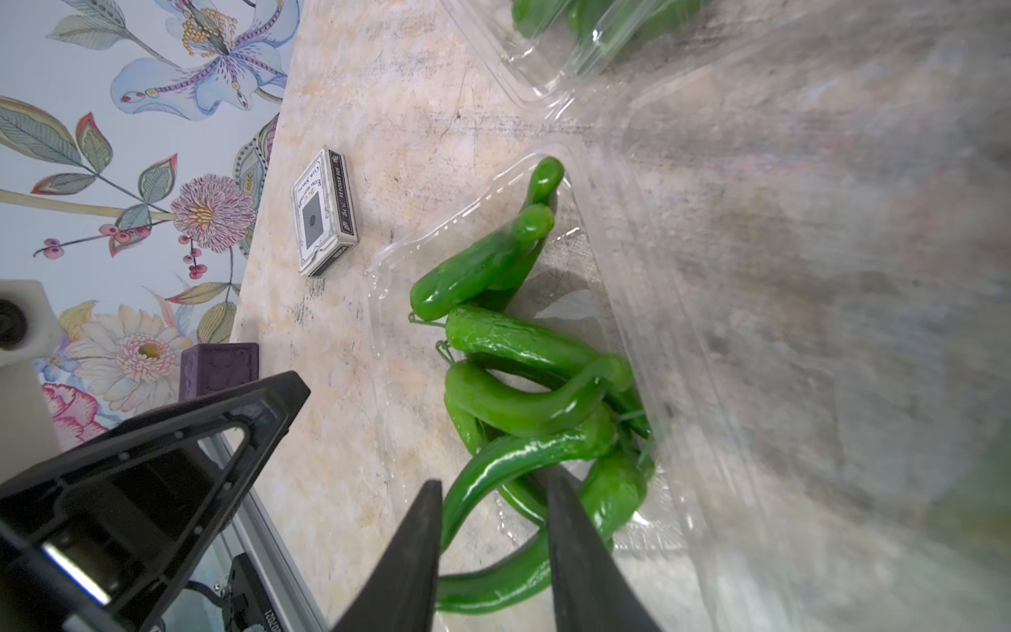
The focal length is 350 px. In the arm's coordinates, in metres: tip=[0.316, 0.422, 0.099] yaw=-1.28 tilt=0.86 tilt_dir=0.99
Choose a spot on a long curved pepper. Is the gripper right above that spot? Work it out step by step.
Long curved pepper: at (508, 456)
Spot straight below the gripper: (558, 472)
Gap right in the image ≈ -0.018 m
Gap up in the image ≈ 0.003 m
Image right, in the arm's axes = (cos(yaw), sin(yaw)) = (cos(-1.28), sin(-1.28)) = (0.287, -0.958)
Image up, in the arm's axes = (-sin(yaw), cos(yaw)) = (0.958, 0.287)
Move = gap right × image right + gap up × image up = -0.018 × (0.287, -0.958) + 0.003 × (0.958, 0.287) = (-0.002, 0.018) m
Goal = tip + move = (0.316, 0.422) + (-0.002, 0.018) = (0.314, 0.440) m
Length of the move = √((-0.002)² + 0.018²) = 0.018 m
Lined up (within 0.02 m)? 0.018 < 0.02, so yes
